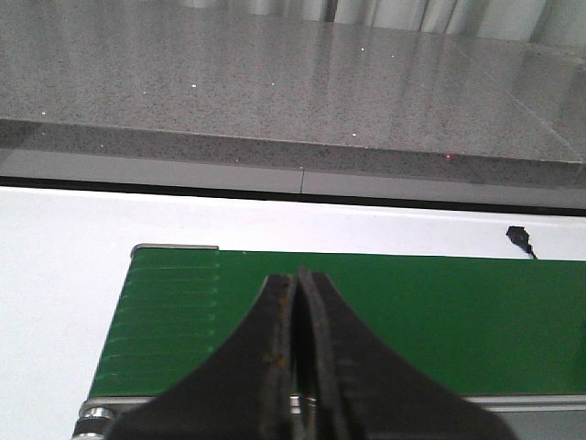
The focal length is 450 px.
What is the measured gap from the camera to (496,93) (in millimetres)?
790

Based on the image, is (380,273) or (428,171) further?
(428,171)

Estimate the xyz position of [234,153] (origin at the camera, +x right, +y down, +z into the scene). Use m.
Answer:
(-0.076, -0.059, 0.578)

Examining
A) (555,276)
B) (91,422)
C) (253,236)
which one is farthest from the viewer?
(253,236)

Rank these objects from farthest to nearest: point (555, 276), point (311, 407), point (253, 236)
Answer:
point (253, 236), point (555, 276), point (311, 407)

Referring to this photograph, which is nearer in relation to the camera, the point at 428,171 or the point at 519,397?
the point at 519,397

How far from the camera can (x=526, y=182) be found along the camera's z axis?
2.035 ft

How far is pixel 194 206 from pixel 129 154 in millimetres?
105

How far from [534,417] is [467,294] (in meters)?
0.109

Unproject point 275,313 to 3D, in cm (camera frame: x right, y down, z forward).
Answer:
(-0.4, 2.4, 9.6)

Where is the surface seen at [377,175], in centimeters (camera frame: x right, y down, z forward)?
(11.3, -3.3, 60.6)

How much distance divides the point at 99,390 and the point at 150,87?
466mm

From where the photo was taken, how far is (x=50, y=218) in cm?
54.5

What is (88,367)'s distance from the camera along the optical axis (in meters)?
0.394

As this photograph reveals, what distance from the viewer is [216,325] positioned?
14.11 inches

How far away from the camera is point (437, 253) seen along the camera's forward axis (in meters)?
0.569

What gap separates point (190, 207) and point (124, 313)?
0.810ft

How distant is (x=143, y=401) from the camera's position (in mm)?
300

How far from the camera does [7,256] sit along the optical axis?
48.9cm

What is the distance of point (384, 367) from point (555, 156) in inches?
25.15

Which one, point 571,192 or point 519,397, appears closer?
point 519,397

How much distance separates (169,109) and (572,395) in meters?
0.534

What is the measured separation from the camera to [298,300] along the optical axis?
11.3 centimetres
